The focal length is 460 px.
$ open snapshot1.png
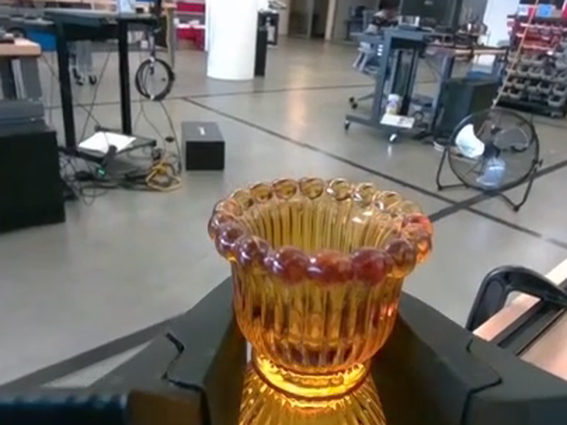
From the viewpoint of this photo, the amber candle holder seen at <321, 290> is 0.07 m away.
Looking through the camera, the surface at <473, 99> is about 3.85 m away.
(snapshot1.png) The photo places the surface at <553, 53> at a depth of 5.01 m.
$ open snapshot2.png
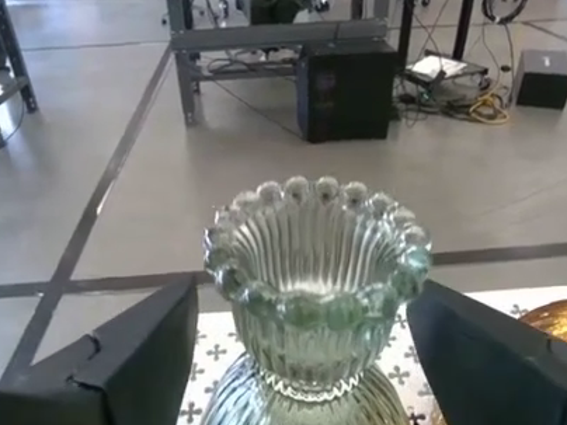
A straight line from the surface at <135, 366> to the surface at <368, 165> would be 2.27 m long.
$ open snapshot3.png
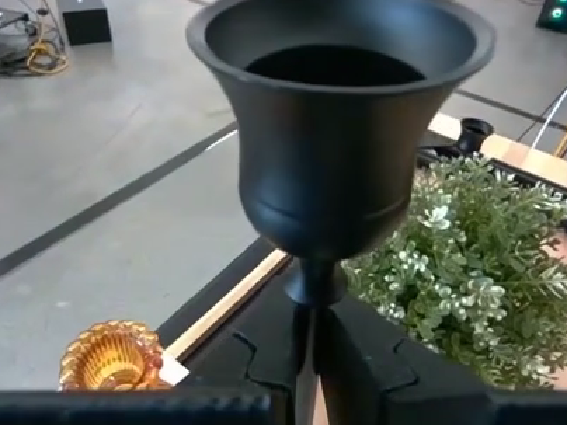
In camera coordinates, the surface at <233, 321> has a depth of 0.44 m.
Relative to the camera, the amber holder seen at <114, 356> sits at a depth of 0.17 m.
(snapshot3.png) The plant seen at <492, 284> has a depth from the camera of 0.26 m.
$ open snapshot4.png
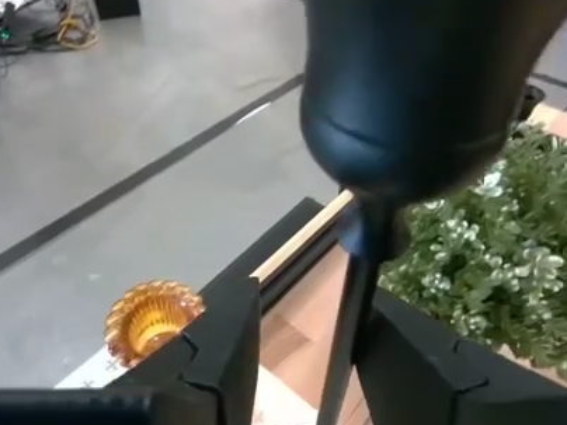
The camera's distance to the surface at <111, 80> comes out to 2.30 m.
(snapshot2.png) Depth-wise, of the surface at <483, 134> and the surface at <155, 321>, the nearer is the surface at <155, 321>.
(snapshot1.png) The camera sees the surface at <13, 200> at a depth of 2.07 m.
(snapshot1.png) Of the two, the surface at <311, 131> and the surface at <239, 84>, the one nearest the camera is the surface at <311, 131>.
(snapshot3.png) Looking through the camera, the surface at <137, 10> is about 3.28 m away.
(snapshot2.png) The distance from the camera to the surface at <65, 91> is 3.35 m.
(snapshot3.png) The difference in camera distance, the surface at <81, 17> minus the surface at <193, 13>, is -0.62 m.
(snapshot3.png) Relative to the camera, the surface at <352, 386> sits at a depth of 0.07 m.
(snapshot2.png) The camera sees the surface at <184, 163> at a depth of 2.39 m.
